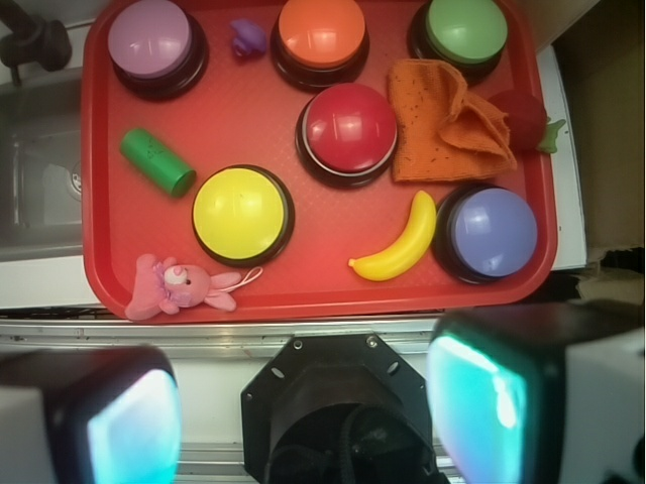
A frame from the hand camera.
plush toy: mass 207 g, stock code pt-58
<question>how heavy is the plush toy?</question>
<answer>the plush toy has a mass of 207 g.</answer>
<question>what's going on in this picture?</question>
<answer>a robot gripper is looking down at a tray holding several round push buttons, a cloth and some small toys, with a sink off to the left.</answer>
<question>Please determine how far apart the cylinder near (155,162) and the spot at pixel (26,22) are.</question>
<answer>178 mm</answer>
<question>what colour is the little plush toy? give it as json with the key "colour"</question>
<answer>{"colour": "pink"}</answer>
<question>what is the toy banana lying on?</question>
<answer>the red tray</answer>
